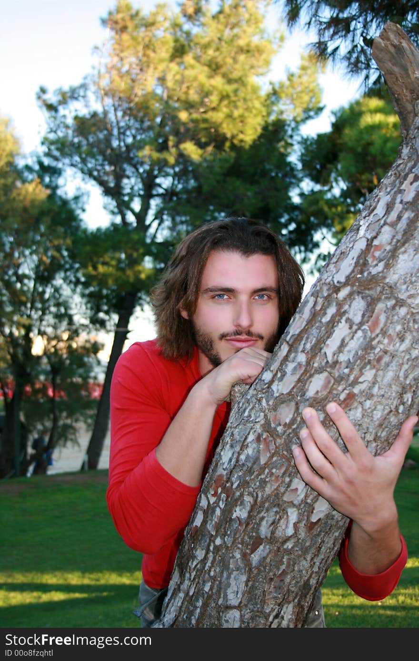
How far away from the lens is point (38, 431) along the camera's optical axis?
13461 millimetres

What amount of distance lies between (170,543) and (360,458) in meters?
0.83

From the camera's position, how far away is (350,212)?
10922 millimetres

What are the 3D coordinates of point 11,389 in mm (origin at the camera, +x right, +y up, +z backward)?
(-4279, -1282, -13219)

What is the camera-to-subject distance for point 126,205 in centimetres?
1318

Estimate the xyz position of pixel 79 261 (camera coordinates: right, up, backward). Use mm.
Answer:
(-2778, 1478, -13039)

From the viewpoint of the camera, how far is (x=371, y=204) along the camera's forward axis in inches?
53.4

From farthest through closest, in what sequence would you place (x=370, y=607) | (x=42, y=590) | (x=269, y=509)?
(x=42, y=590) > (x=370, y=607) > (x=269, y=509)

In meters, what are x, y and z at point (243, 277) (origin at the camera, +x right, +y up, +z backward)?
(0.10, 0.16, -1.85)

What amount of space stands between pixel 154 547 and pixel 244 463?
0.37 m

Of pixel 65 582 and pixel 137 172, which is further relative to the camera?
pixel 137 172

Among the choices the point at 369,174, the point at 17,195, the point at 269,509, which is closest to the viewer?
the point at 269,509

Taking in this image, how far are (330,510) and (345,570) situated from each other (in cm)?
34

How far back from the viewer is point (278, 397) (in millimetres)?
1333

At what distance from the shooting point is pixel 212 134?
12.8 meters

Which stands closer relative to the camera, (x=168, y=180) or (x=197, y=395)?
(x=197, y=395)

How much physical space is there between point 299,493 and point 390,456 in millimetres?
208

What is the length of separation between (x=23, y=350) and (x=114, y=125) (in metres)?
5.20

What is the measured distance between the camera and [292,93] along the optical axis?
13.0 m

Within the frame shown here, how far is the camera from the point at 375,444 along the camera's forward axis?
1.28m

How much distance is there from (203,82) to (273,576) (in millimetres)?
12098

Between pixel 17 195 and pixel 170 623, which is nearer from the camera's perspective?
pixel 170 623

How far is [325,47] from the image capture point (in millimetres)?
5059
